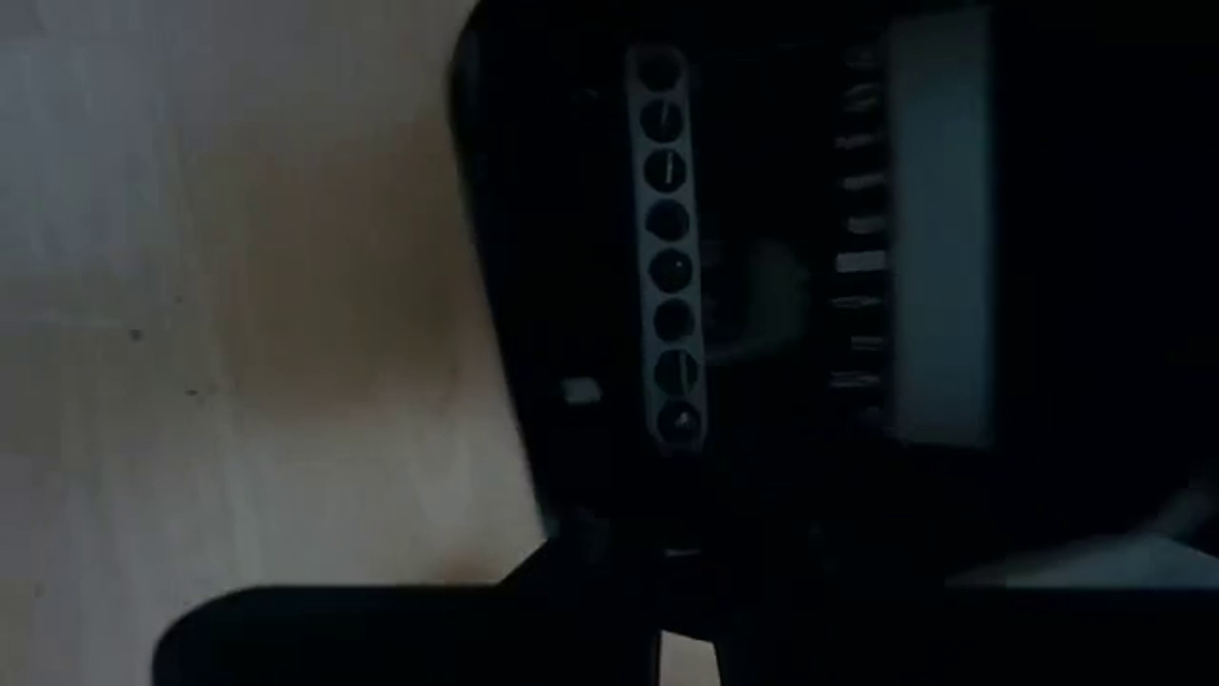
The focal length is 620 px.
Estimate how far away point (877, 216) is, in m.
0.120
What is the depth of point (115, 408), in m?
0.105
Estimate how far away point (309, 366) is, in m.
0.119
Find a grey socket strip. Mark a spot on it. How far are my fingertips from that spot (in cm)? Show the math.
Where the fingertips would meet: at (674, 453), depth ≈ 10.9 cm
Grey socket strip: at (661, 403), depth ≈ 10.2 cm
Forward = object depth - fingertip depth = 10.2 - 10.9 = -0.7 cm
Right of the fingertips ≈ -0.3 cm
Down from the fingertips ≈ -0.9 cm
Total distance = sqrt(forward^2 + right^2 + down^2) = sqrt((-0.7)^2 + (-0.3)^2 + (-0.9)^2) = 1.2 cm
